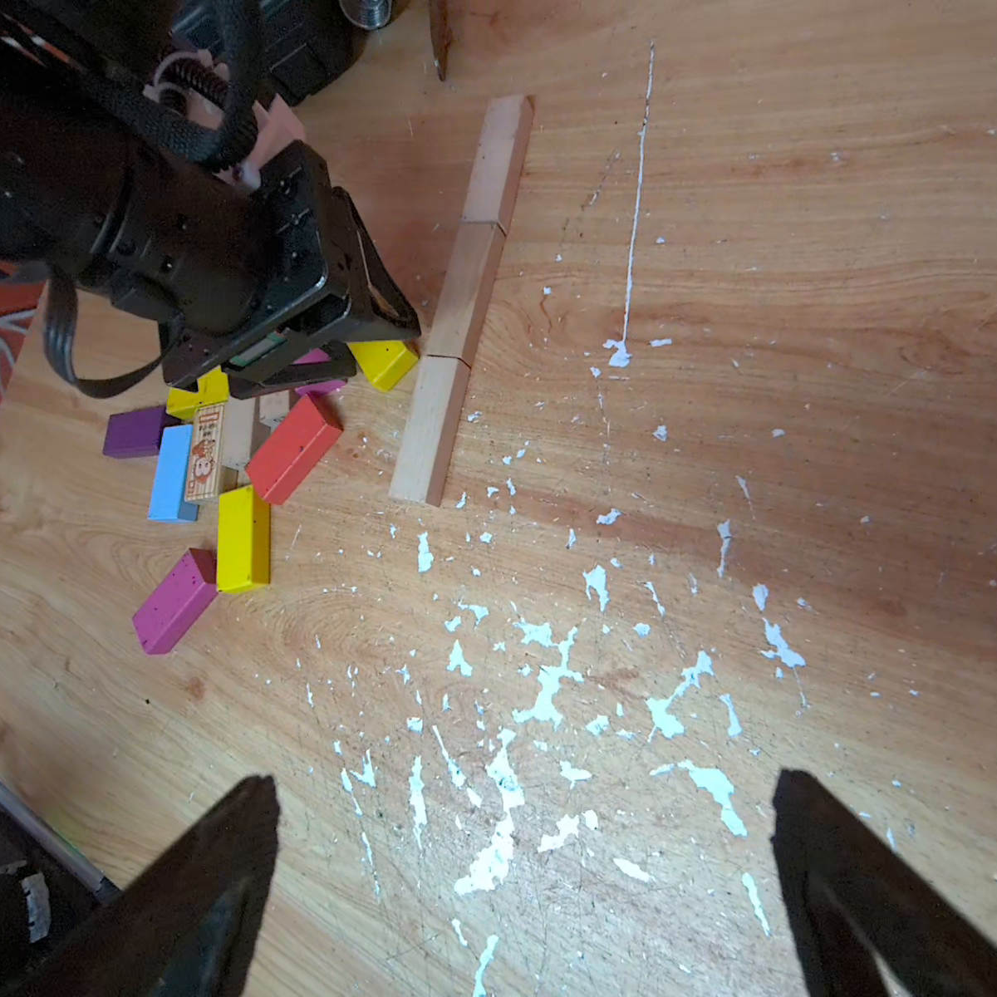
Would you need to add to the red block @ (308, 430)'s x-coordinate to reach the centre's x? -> yes
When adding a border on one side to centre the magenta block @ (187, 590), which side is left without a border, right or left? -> right
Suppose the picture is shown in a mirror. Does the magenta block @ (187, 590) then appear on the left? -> no
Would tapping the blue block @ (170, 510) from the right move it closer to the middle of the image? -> no
